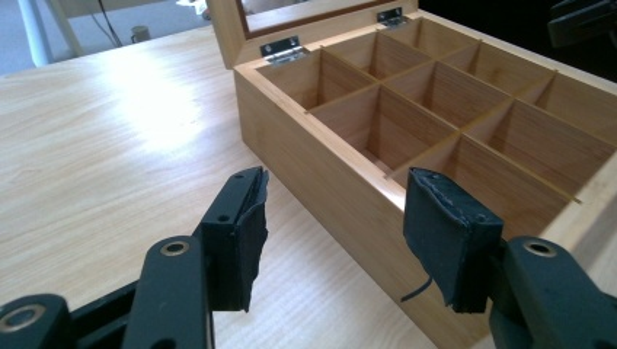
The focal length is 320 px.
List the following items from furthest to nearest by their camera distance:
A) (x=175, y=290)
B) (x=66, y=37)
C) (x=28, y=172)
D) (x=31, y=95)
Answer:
(x=66, y=37) → (x=31, y=95) → (x=28, y=172) → (x=175, y=290)

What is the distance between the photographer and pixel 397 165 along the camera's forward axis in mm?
256

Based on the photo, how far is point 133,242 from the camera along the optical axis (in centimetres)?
21.7

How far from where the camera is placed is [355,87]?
0.842 ft

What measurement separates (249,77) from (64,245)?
172mm

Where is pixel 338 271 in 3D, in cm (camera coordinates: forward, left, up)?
(20.9, -2.0, -6.4)

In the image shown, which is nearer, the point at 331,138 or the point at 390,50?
the point at 331,138

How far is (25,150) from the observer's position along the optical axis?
273 millimetres

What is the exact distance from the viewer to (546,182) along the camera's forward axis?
17.0 centimetres

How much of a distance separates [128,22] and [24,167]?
2.213 metres

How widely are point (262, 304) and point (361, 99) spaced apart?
15.4 cm

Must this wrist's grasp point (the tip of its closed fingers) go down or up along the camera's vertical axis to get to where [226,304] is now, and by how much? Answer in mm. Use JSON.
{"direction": "down", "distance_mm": 24}

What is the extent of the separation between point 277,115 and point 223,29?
0.079 meters

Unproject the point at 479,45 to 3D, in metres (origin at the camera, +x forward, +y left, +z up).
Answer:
(0.297, -0.162, 0.122)

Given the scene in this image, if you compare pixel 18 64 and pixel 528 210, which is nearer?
pixel 528 210

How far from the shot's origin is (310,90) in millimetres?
291

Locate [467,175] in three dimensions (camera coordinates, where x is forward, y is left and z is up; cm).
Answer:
(20.6, -10.4, 0.0)

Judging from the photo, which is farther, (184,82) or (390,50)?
(184,82)

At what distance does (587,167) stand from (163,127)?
13.41 inches

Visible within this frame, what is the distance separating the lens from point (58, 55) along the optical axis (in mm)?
1637

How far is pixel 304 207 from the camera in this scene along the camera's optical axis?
0.244 meters

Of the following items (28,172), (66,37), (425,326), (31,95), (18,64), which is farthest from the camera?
(18,64)

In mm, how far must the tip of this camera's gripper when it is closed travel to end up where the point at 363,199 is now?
65

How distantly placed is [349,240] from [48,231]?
210mm

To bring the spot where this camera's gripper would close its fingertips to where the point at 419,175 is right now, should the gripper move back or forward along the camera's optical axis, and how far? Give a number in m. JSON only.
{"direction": "back", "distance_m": 0.019}

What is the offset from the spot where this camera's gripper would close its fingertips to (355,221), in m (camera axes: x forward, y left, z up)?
(0.078, -0.019, -0.021)

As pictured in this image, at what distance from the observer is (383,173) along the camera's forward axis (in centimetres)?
16.8
